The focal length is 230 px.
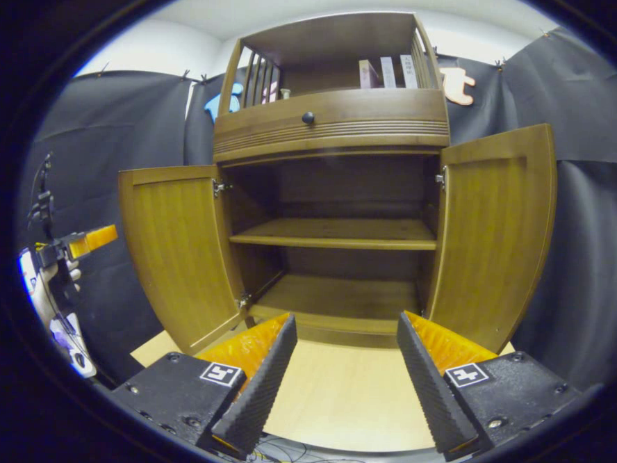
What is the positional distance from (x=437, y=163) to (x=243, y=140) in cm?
44.7

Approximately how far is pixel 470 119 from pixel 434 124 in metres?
0.70

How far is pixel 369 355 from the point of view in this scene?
532 mm

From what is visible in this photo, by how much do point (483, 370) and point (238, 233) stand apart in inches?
24.30

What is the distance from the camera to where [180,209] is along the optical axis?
433mm

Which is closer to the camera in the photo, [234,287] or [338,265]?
[234,287]

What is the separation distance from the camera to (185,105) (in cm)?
87.5

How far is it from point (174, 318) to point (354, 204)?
682 millimetres

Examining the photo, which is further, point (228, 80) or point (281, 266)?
point (281, 266)

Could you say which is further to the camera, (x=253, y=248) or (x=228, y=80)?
(x=253, y=248)

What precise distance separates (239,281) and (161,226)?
30.8cm

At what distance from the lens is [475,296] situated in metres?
0.24

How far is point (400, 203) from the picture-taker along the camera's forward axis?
0.70 metres

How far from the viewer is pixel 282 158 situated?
18.48 inches

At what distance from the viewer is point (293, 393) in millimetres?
416

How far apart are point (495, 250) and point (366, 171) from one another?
0.58 meters

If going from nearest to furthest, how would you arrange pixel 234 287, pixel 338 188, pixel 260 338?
pixel 260 338 → pixel 234 287 → pixel 338 188

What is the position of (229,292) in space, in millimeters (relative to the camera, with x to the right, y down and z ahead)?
(-230, 192, 582)

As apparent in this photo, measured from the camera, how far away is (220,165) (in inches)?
19.91

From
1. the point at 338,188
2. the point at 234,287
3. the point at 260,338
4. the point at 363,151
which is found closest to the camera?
the point at 260,338

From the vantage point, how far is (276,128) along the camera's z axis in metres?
0.45

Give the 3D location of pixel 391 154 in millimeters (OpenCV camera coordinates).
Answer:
(168, -183, 412)

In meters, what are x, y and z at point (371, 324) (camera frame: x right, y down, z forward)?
(0.168, 0.299, 0.556)
